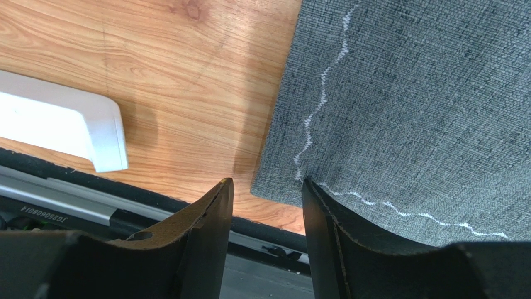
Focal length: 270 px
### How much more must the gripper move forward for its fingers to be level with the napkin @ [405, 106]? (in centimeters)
1.2

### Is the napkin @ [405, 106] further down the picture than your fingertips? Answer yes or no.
No

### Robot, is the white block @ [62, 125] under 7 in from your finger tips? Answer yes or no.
Yes

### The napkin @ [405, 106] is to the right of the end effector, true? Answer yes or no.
Yes

